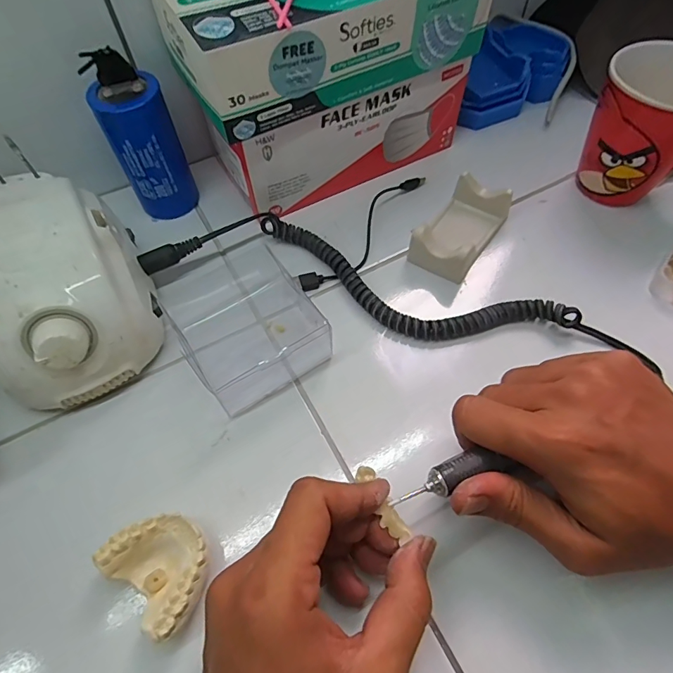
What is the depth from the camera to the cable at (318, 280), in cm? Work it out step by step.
Opposite edges: (420, 177), (312, 291)
True span parallel to the image plane: about 12.8 cm
Apparent span = sqrt((420 - 312)^2 + (291 - 177)^2) = 157 px
Focal length: about 440 px
Depth = focal length * true span / apparent span = 440 * 12.8 / 157 = 35.9 cm
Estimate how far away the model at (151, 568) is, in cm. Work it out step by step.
Opposite edges: (110, 536), (179, 631)
True span parallel to the image plane: about 6.1 cm
Apparent span = sqrt((179 - 110)^2 + (631 - 536)^2) = 117 px
Depth = focal length * true span / apparent span = 440 * 6.1 / 117 = 22.9 cm
